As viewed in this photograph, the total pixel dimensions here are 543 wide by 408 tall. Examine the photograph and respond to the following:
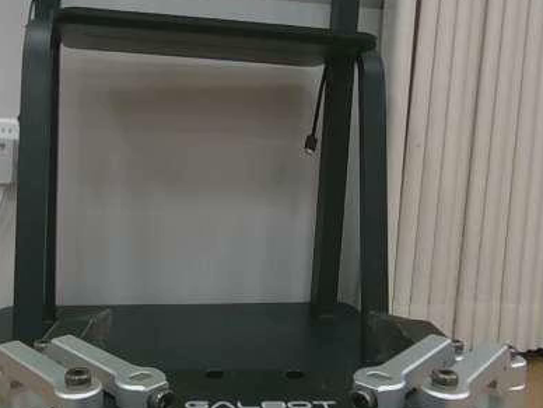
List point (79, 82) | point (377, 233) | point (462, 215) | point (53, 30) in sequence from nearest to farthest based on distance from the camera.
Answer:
point (53, 30), point (377, 233), point (79, 82), point (462, 215)

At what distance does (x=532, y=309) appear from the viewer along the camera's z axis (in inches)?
44.38

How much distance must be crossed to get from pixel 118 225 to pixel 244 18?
0.466 metres

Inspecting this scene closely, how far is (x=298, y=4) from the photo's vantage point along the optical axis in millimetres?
1074

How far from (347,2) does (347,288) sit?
1.823ft

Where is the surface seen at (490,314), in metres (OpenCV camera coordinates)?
(0.420, 0.214, 1.106)

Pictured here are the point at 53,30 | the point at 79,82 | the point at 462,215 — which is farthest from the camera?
the point at 462,215

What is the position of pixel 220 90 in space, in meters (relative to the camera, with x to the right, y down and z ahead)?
(-0.100, -0.220, 1.056)

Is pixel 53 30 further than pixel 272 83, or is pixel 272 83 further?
pixel 272 83

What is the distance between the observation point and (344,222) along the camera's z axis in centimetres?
112.5

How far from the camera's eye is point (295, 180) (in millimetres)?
1125

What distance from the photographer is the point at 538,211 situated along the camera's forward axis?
3.617 feet

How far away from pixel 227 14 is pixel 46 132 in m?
0.460

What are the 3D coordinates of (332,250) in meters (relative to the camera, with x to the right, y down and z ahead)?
(0.111, 0.086, 1.042)

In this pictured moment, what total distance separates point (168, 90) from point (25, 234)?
431mm

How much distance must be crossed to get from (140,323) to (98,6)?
1.903 ft

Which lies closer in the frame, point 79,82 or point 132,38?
point 132,38

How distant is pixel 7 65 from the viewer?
95.0 centimetres

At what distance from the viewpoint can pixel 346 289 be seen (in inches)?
45.29

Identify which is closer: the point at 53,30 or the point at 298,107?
the point at 53,30

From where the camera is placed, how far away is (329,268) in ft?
3.434

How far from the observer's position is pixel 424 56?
3.290 feet

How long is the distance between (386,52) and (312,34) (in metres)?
0.300
